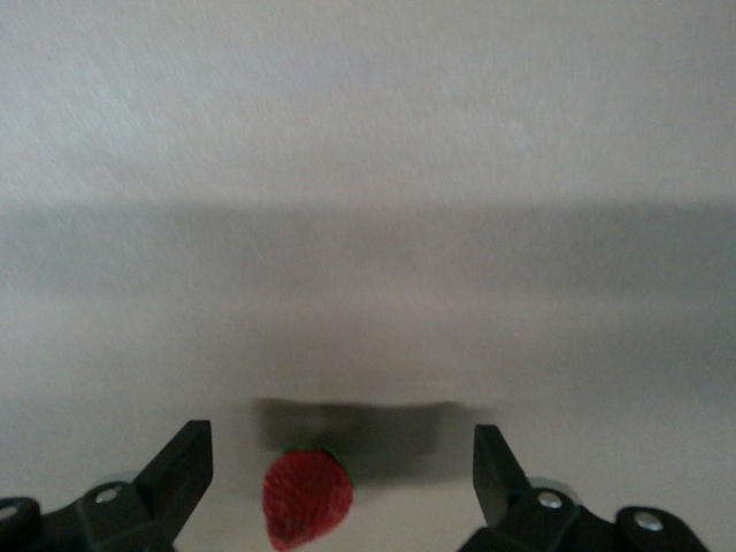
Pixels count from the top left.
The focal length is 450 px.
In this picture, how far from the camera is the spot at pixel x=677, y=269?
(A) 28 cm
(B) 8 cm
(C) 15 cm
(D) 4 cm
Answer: C
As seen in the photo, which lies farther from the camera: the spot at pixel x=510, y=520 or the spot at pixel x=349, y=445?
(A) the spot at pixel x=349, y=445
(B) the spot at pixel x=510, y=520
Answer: A
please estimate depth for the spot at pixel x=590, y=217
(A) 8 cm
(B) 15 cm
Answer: B
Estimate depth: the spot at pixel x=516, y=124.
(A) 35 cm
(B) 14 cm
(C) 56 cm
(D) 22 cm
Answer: B
